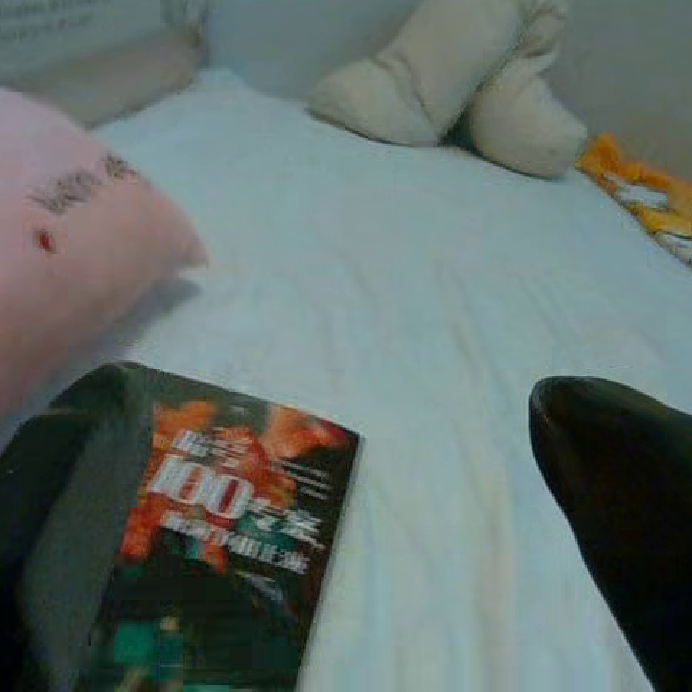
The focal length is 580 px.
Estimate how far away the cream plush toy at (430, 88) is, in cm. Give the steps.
Actual span ≈ 38.2 cm
Edge pixels: (316, 88), (547, 88)
Apparent span = 547 − 316 = 231 px
Distance from the camera = focal length × actual span / apparent span = 580 × 38.2 / 231 = 95.9 cm
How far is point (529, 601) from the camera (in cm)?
27.8
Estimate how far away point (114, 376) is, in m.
0.09
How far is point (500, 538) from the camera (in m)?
0.31
